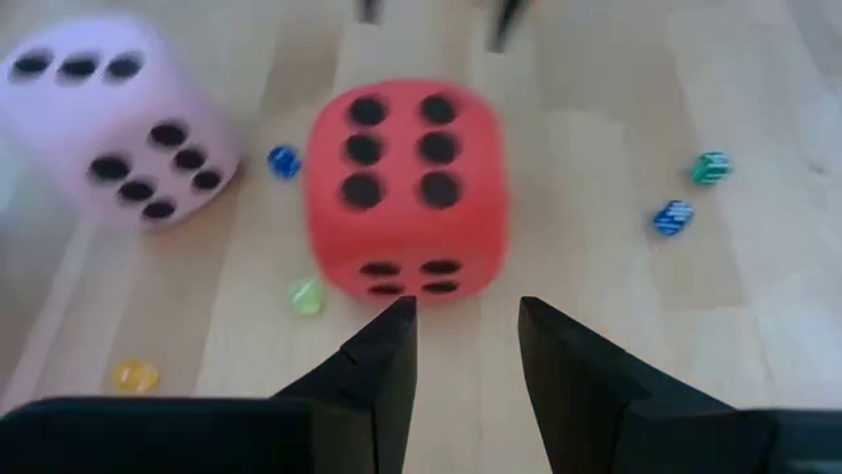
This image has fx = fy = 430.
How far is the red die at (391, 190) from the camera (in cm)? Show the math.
Actual span: about 7.6 cm
Edge pixels: (305, 194), (505, 187)
Apparent span = sqrt((505 - 305)^2 + (194 - 187)^2) = 200 px
Depth = focal length * actual span / apparent span = 430 * 7.6 / 200 = 16.3 cm
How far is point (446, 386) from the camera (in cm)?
20.5
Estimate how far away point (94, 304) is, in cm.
22.5
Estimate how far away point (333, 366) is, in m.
0.07
